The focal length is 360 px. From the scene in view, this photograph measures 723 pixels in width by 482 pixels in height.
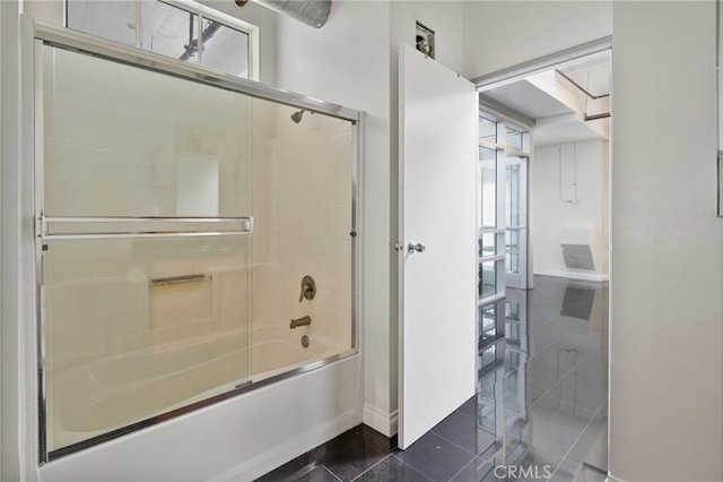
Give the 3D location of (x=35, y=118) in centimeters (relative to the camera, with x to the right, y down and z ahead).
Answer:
(-106, -40, 118)

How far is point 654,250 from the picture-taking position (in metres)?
1.46

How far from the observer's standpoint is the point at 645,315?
1481 mm

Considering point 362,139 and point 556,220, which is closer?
point 362,139

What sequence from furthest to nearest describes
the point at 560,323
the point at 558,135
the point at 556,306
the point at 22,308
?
1. the point at 558,135
2. the point at 556,306
3. the point at 560,323
4. the point at 22,308

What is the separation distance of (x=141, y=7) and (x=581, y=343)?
4.49m

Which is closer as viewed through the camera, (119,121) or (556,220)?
(119,121)

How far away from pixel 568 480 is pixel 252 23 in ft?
11.7

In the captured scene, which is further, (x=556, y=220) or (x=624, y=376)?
(x=556, y=220)

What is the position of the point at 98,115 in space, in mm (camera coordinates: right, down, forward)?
(-1343, -638, 1851)

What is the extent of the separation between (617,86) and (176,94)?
7.22ft

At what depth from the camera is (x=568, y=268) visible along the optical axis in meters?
7.22

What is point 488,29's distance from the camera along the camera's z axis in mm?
2283

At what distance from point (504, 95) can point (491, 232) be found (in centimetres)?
173

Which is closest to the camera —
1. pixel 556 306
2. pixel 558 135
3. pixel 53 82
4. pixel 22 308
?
pixel 22 308

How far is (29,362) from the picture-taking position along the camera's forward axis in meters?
1.17

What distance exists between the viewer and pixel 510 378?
2.73 meters

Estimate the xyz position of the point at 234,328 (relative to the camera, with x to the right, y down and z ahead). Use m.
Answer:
(-0.84, 0.58, 2.41)

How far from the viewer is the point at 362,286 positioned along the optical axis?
85.3 inches

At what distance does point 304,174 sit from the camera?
2.55 metres

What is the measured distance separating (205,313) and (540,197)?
7180 millimetres

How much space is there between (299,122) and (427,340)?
1.60 m

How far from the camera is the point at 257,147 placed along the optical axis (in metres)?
2.49
